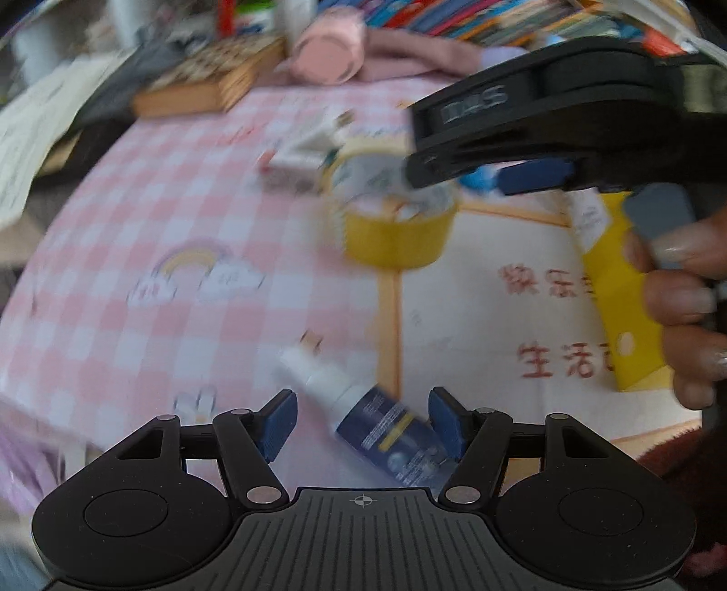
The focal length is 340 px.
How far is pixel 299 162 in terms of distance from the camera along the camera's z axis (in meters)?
0.236

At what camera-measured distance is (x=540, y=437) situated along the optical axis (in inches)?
3.27

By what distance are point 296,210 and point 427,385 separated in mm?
162

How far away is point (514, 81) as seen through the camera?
0.213 ft

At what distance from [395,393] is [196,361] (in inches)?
4.68

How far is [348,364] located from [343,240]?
0.266ft

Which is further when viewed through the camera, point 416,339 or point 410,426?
point 416,339

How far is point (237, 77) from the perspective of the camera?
32.8 centimetres

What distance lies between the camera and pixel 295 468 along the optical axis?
0.160 m

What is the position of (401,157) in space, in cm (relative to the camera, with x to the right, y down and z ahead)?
(2.7, -11.5, 23.1)

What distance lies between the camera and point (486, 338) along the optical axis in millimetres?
204

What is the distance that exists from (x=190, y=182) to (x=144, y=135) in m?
0.167

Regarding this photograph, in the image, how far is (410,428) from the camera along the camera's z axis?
14.2cm

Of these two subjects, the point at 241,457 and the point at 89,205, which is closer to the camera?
the point at 241,457

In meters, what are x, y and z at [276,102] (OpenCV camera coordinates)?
(-0.109, -0.259, 0.350)

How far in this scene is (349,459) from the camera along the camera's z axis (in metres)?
0.164

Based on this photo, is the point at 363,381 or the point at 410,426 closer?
the point at 410,426

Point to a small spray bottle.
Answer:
[364,416]
